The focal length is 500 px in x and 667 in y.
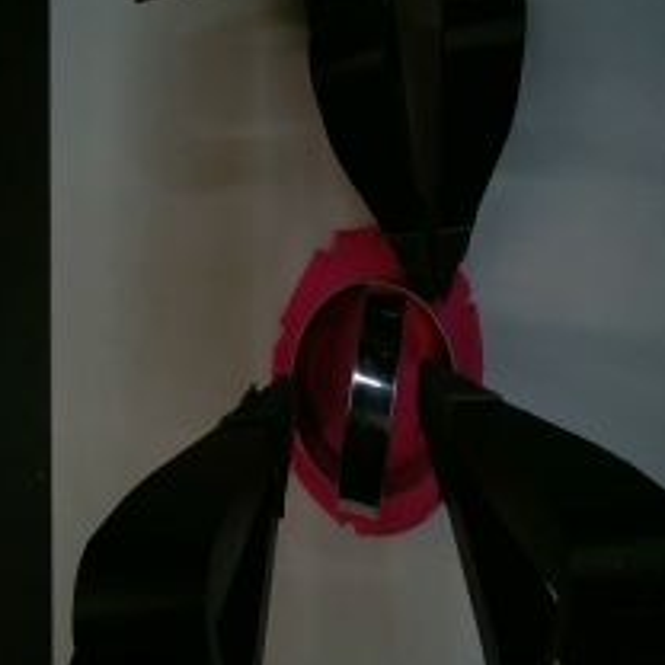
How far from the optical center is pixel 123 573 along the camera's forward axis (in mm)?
70

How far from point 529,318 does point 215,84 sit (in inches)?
5.94

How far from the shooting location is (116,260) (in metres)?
0.22

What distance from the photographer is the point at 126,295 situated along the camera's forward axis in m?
0.22

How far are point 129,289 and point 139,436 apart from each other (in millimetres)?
49

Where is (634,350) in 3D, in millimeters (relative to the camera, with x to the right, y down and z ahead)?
(120, 5, 199)

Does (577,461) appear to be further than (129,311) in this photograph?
No

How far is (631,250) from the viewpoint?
0.653 feet

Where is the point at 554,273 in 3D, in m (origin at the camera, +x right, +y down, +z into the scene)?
(0.089, -0.018, 0.202)

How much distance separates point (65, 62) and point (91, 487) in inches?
5.63

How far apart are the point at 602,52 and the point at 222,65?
0.511 feet

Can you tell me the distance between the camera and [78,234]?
22.1cm

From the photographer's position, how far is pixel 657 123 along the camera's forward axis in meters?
0.20

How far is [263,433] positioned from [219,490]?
0.87 inches

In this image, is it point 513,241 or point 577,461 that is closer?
point 577,461

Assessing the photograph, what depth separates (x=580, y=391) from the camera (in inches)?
7.93

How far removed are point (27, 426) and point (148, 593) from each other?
0.633 feet

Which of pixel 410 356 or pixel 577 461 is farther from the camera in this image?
pixel 410 356

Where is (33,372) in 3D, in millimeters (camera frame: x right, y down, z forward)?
(-137, 14, 225)

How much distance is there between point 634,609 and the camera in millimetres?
71

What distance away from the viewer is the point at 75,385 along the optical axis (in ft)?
0.73
